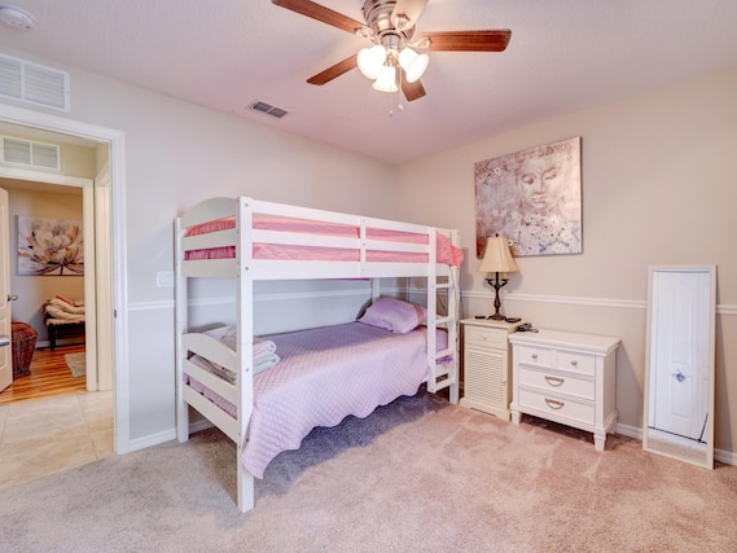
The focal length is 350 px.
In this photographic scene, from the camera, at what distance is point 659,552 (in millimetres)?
1451

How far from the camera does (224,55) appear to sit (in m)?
2.05

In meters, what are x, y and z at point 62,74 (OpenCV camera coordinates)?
(-1.82, -1.21, 2.17)

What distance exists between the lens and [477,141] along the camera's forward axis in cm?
328

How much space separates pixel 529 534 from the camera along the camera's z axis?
5.17 ft

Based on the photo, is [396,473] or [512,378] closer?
[396,473]

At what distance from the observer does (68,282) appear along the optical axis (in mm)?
5697

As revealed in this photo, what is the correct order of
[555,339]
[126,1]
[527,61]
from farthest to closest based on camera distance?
[555,339] > [527,61] > [126,1]

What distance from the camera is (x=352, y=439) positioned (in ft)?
8.16

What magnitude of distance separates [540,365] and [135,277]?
9.50 feet

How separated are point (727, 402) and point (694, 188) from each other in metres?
1.36

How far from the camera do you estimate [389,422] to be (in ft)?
8.94

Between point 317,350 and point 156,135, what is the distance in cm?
186

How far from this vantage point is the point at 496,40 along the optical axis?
4.78ft

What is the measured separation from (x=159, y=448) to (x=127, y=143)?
6.72ft

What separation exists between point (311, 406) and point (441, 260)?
157 centimetres

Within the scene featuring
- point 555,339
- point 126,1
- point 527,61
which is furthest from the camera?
point 555,339

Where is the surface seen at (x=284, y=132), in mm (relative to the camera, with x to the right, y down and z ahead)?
(-740, -1275, 3157)

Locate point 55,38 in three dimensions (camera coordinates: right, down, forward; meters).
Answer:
(-1.66, -1.26, 1.93)

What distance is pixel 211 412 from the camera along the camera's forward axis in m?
2.09

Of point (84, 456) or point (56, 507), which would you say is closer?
point (56, 507)

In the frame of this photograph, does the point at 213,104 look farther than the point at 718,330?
Yes

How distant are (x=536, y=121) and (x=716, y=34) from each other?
116 cm
